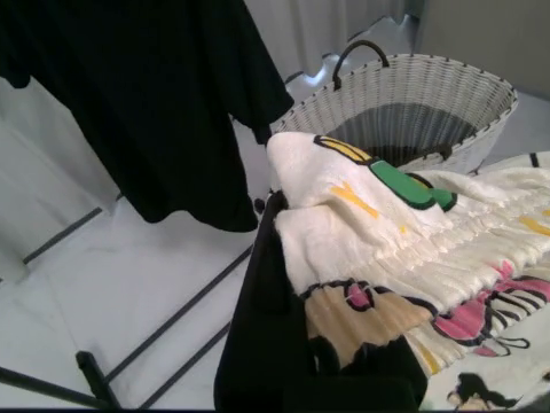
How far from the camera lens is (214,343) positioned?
103.6 cm

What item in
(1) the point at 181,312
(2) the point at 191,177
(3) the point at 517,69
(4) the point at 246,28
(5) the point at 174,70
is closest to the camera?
(4) the point at 246,28

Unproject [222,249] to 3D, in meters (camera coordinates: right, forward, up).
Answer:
(-0.173, 1.224, -0.144)

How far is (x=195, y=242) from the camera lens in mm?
1260

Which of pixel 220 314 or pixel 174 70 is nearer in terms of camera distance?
pixel 174 70

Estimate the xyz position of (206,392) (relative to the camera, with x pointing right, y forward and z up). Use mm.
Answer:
(-180, 967, -493)

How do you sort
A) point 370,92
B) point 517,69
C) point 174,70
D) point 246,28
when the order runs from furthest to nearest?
1. point 517,69
2. point 370,92
3. point 174,70
4. point 246,28

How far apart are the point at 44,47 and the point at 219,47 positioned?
0.265m

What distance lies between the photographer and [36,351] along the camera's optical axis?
1118 millimetres

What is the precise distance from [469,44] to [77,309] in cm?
170.6

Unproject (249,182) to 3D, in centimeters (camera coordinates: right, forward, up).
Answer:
(-9.6, 137.6, 8.5)

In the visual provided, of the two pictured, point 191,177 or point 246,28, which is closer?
point 246,28

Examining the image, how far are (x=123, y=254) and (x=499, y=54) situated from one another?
5.054 ft

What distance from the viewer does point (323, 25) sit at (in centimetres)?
156.6

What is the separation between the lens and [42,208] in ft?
4.169

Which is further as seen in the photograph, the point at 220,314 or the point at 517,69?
the point at 517,69

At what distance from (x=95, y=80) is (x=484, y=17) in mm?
1395

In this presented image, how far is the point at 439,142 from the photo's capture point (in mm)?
1043

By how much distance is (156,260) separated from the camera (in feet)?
4.077

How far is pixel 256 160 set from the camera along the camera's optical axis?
1.439 metres

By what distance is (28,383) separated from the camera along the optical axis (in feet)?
2.331

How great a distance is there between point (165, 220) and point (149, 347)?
45.0 centimetres

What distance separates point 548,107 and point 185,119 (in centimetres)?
135.9
